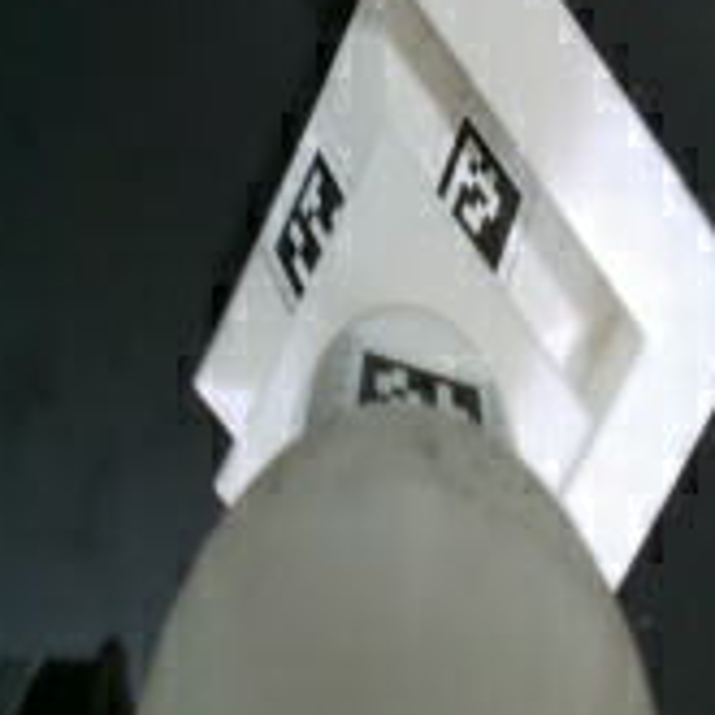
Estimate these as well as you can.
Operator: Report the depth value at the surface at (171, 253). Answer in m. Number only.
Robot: 0.200
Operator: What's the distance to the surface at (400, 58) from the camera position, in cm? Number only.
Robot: 17.5
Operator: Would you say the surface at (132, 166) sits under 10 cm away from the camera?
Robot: no
